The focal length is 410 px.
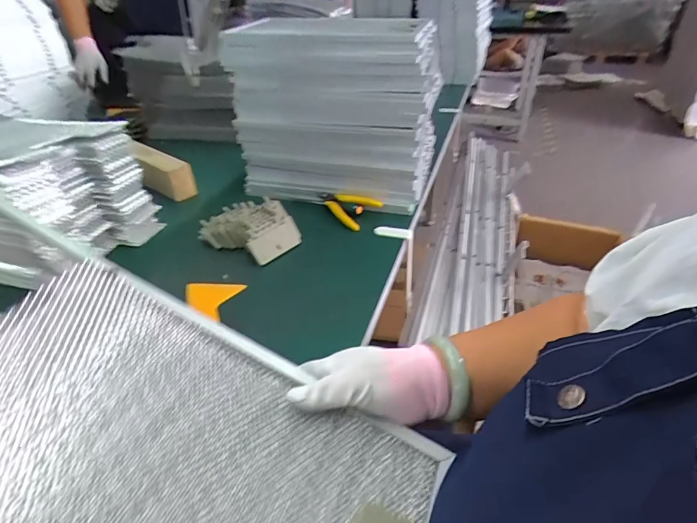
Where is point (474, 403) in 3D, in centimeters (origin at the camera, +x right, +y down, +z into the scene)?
(10.6, 11.9, 34.3)

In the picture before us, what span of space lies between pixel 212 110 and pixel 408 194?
666mm

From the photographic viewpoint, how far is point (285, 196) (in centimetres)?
78.4

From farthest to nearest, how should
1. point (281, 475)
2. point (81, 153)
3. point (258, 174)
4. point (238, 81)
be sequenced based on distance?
point (258, 174), point (238, 81), point (81, 153), point (281, 475)

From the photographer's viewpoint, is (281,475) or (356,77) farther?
(356,77)

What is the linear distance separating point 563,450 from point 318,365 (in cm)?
19.7

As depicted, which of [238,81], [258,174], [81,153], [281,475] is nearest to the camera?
[281,475]

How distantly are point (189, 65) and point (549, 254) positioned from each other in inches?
38.19

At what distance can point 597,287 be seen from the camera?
0.300 metres

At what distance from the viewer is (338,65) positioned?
0.620 metres

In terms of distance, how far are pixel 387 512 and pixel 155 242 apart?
0.599 meters

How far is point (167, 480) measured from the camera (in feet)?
0.928

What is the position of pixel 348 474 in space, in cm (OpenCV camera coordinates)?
(0.0, 15.7, 30.2)

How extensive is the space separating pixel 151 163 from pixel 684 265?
0.847 meters

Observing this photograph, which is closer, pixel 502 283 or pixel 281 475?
pixel 281 475

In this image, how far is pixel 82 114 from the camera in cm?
102.2

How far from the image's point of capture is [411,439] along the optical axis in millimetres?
327

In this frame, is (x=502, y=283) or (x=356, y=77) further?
(x=502, y=283)

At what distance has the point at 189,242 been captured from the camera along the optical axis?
2.439 ft

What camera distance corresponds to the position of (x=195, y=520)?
0.269 meters

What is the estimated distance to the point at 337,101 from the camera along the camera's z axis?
0.655 m

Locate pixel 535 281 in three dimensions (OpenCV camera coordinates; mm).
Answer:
(480, 51, 1049)
